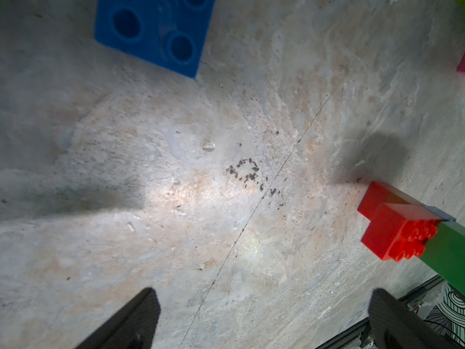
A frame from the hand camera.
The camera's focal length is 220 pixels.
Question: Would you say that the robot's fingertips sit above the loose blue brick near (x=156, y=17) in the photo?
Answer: No.

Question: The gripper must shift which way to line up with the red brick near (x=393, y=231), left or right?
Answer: Right.

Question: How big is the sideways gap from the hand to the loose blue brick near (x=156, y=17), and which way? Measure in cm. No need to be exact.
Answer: Left 3 cm.

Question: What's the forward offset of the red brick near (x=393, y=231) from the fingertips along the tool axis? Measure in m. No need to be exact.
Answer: 0.06 m.

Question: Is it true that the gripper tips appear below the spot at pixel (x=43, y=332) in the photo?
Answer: No.

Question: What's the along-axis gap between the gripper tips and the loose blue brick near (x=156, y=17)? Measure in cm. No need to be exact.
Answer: 2 cm.

